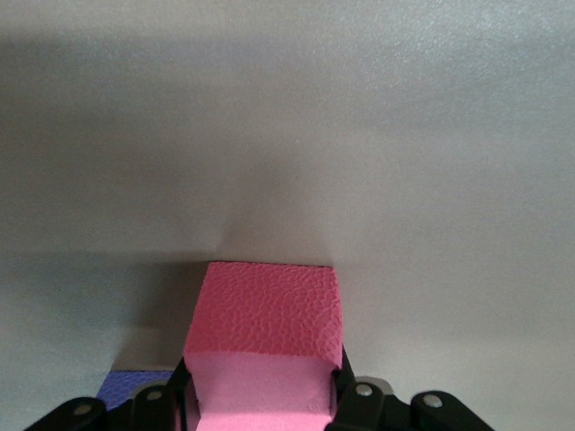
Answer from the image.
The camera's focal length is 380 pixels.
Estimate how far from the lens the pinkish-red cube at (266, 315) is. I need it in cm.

13.5

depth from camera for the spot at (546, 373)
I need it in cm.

20.4

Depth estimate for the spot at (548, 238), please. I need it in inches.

6.7

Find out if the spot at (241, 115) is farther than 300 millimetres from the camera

No

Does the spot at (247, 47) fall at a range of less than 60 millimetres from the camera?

No

